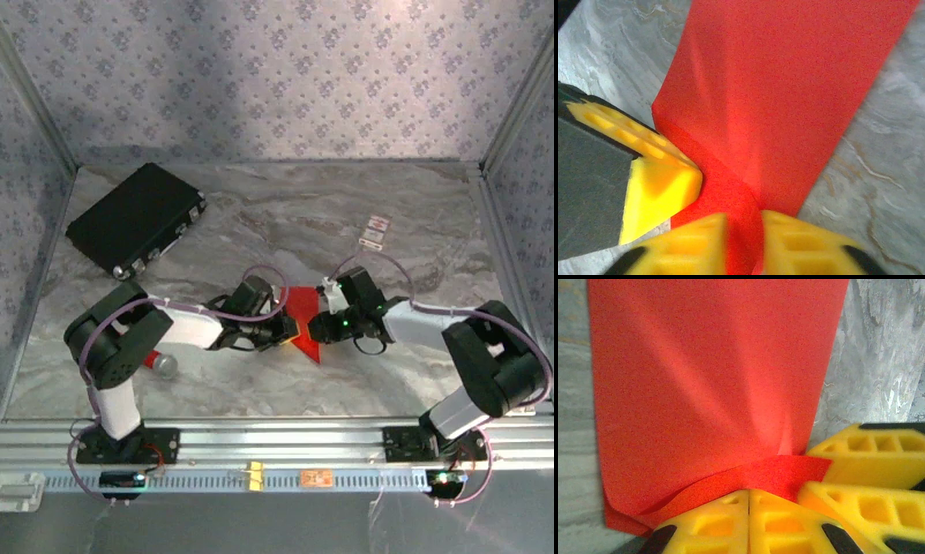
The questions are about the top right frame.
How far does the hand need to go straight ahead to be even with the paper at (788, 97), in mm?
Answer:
22 millimetres
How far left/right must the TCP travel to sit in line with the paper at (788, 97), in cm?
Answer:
Right 1.8 centimetres
